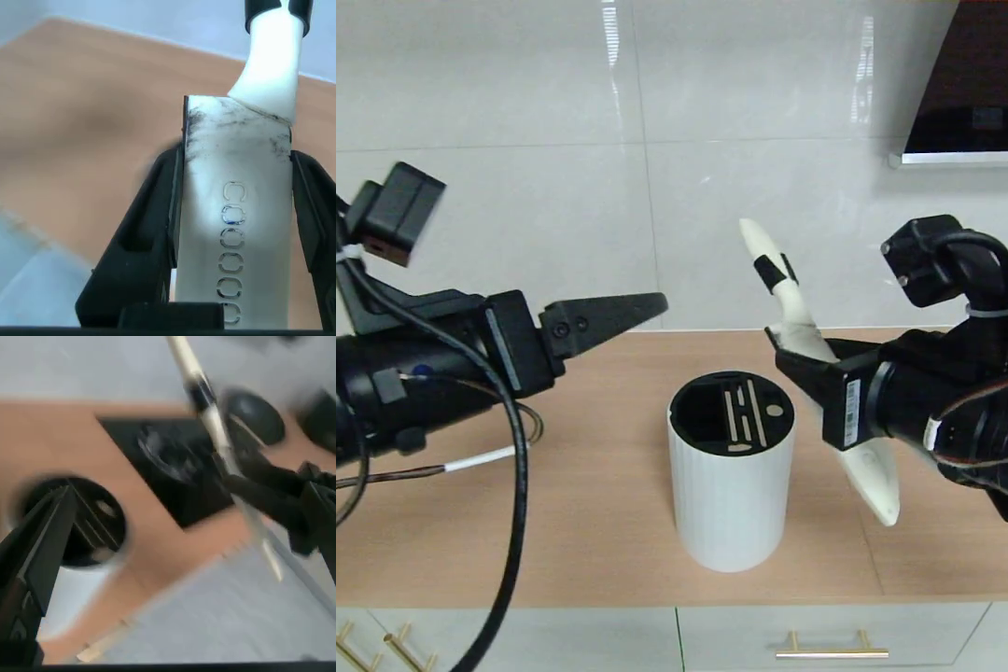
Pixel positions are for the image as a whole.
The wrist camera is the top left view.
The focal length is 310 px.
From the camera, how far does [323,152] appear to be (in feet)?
1.67

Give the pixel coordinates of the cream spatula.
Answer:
(238, 205)

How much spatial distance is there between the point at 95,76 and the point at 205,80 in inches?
12.04

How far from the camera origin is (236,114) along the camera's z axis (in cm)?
13.0

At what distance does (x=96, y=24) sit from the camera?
2.820 ft

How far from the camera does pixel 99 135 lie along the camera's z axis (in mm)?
671

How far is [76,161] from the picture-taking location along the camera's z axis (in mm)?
633

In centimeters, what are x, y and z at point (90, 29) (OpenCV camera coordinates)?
(-21.3, -38.7, 88.8)

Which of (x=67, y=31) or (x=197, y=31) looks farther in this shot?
(x=67, y=31)

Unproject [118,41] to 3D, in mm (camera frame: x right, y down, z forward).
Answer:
(-132, -343, 852)

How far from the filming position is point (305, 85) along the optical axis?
1.953ft

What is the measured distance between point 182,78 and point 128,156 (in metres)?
0.24

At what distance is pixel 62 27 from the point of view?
952 millimetres

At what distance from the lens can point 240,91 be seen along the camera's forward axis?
131mm

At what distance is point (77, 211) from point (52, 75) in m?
0.49

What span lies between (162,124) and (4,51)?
61.6cm

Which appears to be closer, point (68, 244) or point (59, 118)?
point (68, 244)

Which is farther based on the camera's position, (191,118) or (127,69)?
(127,69)
